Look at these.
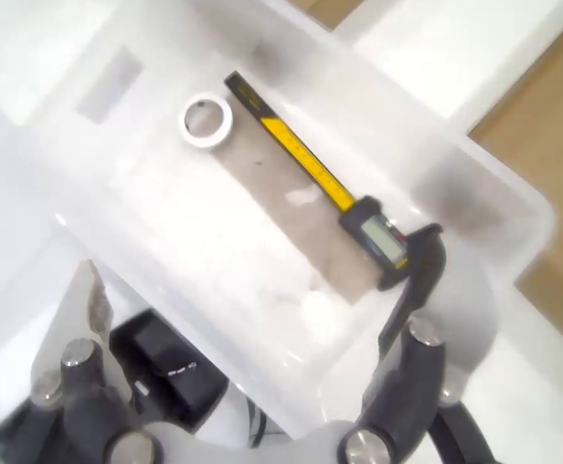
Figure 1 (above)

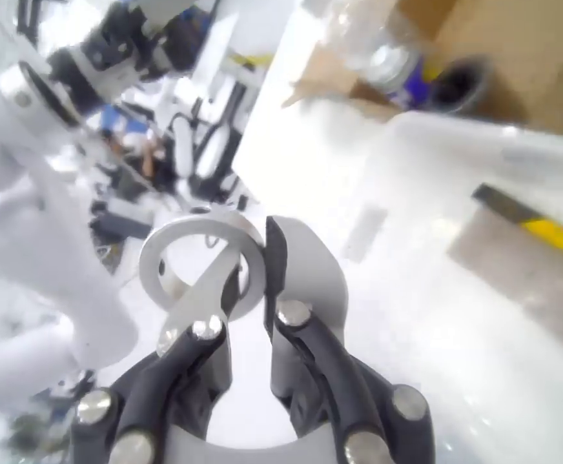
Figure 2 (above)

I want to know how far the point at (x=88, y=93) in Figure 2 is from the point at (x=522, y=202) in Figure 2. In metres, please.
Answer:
Around 0.367 metres.
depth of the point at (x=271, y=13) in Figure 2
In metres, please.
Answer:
It's about 3.445 metres away.
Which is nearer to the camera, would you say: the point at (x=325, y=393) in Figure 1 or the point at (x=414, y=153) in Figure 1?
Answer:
The point at (x=414, y=153) in Figure 1 is nearer the lens.
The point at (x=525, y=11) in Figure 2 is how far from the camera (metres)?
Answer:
The point at (x=525, y=11) in Figure 2 sits about 0.294 metres away.
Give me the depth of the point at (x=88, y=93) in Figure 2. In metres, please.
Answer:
0.248 metres, roughly.
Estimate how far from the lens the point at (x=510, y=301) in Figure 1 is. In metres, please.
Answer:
Somewhere near 0.269 metres.
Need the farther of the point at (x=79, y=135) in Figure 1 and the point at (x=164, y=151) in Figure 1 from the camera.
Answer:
The point at (x=164, y=151) in Figure 1, it's more distant.
